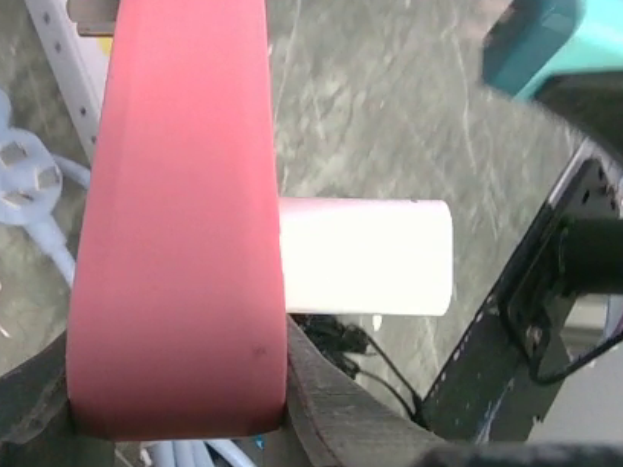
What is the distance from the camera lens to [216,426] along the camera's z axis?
90 mm

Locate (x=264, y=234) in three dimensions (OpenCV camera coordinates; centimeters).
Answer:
(-0.7, 0.0, 9.8)

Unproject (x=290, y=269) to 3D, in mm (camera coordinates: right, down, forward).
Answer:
(-5, 8, 143)

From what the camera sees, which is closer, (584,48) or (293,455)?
(293,455)

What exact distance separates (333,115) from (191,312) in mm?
334

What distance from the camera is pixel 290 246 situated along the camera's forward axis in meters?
0.143

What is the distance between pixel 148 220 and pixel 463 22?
0.460m

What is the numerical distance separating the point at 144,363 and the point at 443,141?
1.393 feet

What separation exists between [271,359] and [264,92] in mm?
51

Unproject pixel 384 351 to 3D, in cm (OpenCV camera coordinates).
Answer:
(4.5, 7.6, 43.4)

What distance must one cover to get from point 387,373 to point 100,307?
368 millimetres

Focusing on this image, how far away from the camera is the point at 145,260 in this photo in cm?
9.1

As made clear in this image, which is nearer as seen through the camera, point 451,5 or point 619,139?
point 619,139

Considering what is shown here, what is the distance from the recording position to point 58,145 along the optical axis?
289 millimetres

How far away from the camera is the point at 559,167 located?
0.597 metres

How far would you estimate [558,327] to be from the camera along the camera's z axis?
567 millimetres

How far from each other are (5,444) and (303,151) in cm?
33.4

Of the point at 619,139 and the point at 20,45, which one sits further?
the point at 20,45

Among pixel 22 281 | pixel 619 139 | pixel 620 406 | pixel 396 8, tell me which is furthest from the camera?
pixel 620 406

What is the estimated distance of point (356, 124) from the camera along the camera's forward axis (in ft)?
1.392

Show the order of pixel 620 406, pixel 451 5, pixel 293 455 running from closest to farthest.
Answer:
pixel 293 455 → pixel 451 5 → pixel 620 406

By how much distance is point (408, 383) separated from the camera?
1.460ft

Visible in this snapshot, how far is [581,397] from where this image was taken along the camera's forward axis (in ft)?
1.990
